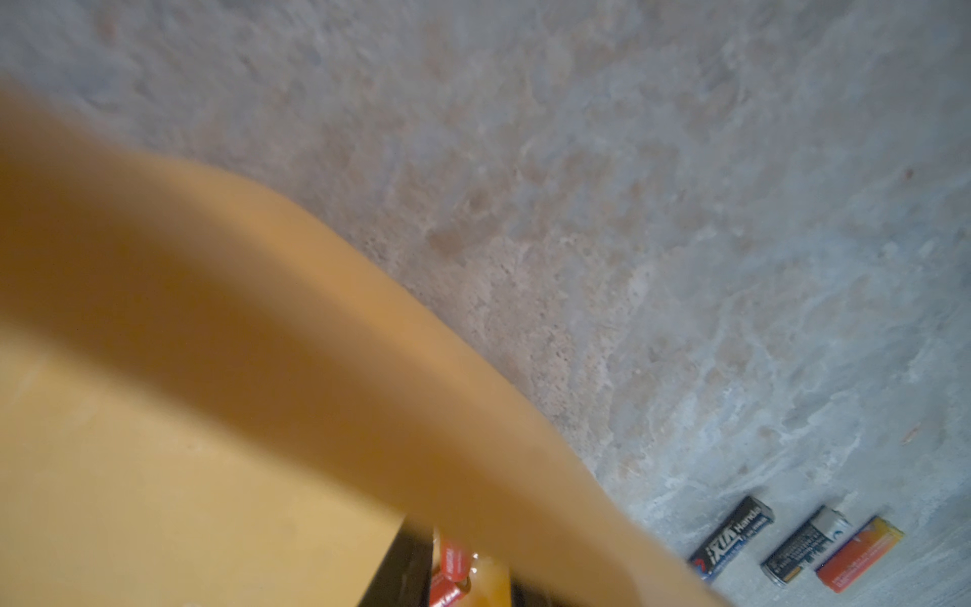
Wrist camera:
the black-white battery at x=824, y=529 lateral offset from jaws ... 6 inches right
distance, fingertips to the orange battery at x=844, y=570 ... 9 inches
Wrist image vertical direction from the gripper's centerline for the black-white battery at x=824, y=529 ... Down
